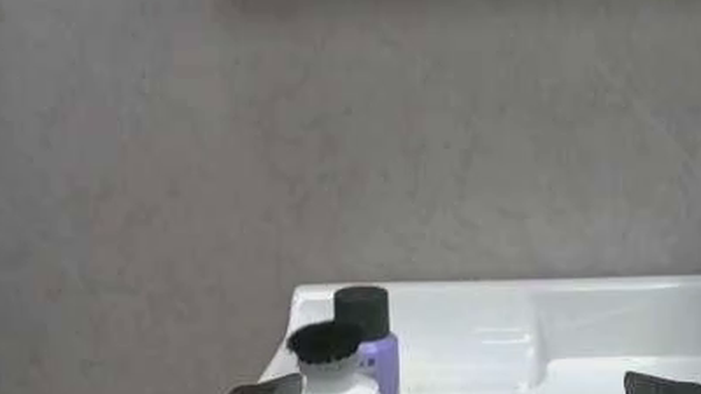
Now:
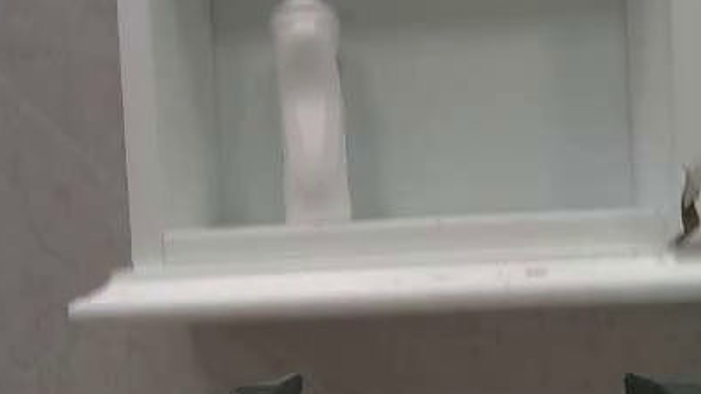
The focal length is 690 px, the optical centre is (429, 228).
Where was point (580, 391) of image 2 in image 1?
out of view
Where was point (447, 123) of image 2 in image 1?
out of view
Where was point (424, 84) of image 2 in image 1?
out of view
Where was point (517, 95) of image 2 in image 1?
out of view
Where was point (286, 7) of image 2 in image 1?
out of view
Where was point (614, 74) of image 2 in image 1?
out of view
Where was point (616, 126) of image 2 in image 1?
out of view
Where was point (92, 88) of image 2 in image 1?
out of view
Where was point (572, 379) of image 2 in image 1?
out of view
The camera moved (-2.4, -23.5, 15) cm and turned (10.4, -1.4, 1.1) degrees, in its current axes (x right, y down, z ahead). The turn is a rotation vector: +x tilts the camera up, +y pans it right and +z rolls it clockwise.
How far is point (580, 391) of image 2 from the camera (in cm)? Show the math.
In image 1: out of view, so can't triangulate
Estimated depth ≈ 44.2 cm
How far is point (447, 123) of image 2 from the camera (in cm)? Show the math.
In image 1: out of view, so can't triangulate
Estimated depth ≈ 45.0 cm
